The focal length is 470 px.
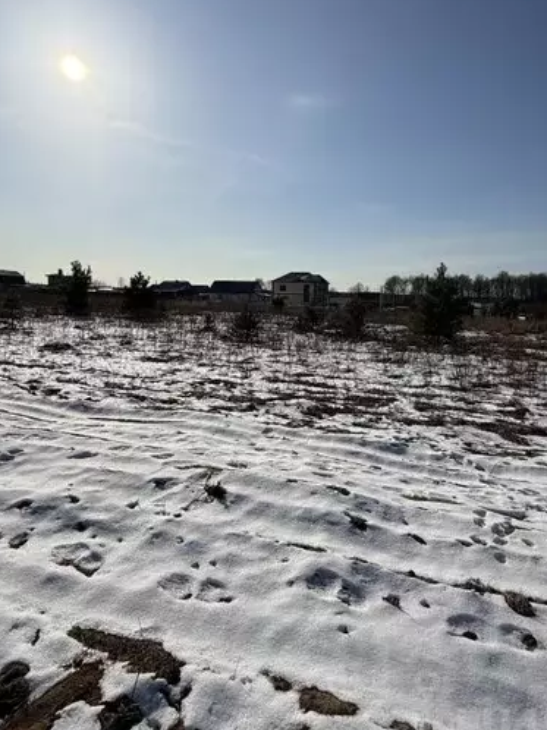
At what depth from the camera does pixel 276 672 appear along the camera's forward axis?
2719 mm

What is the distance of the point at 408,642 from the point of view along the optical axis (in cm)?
292

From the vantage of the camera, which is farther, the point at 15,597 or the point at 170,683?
the point at 15,597

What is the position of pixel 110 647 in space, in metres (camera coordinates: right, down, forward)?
(-0.90, 1.55, 2.89)

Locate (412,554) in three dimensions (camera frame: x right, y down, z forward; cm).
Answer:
(108, 143, 375)

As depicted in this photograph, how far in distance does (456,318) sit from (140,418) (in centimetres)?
1483

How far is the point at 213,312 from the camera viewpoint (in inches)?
1192

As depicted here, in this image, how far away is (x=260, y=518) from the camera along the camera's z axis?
4209 mm

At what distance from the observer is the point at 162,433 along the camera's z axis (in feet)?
20.4

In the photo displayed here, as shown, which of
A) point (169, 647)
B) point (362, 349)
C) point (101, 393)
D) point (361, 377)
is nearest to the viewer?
point (169, 647)

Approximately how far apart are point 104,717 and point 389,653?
1504 mm

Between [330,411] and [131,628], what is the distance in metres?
4.96

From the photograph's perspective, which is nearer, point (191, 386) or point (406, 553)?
point (406, 553)

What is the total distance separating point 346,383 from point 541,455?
4.50 metres

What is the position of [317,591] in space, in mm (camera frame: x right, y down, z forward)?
(307, 1502, 3356)

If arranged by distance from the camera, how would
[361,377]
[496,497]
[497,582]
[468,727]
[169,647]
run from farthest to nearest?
[361,377] → [496,497] → [497,582] → [169,647] → [468,727]

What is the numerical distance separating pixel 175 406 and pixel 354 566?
178 inches

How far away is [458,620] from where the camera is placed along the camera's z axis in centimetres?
310

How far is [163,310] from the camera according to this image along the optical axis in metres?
27.4

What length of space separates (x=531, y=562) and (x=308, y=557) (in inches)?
66.7

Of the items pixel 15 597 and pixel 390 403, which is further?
pixel 390 403

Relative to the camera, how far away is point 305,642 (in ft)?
9.64

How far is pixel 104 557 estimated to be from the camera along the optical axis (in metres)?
3.72
